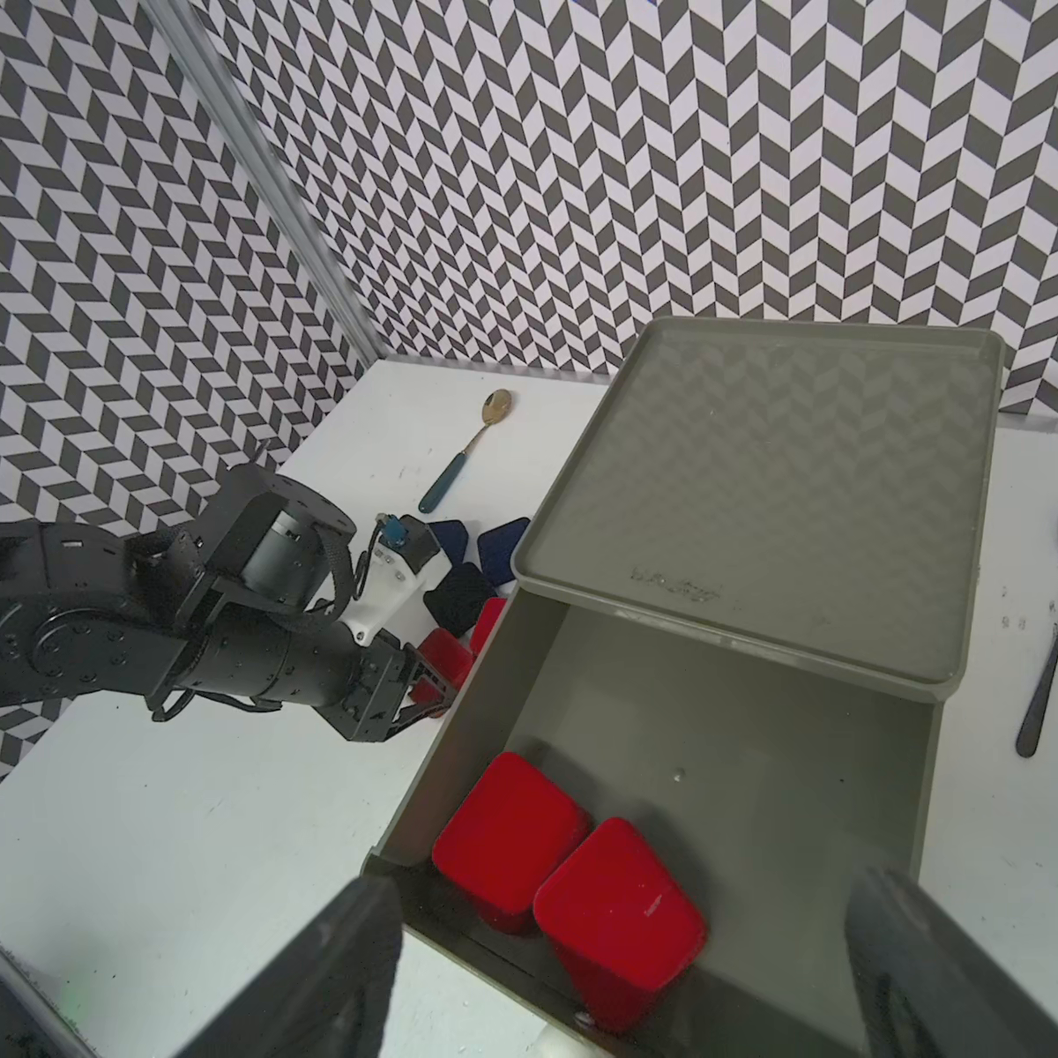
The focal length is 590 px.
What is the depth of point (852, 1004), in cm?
21.8
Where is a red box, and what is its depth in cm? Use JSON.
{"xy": [621, 923], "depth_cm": 23.2}
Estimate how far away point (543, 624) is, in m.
0.313
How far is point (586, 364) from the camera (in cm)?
69.5
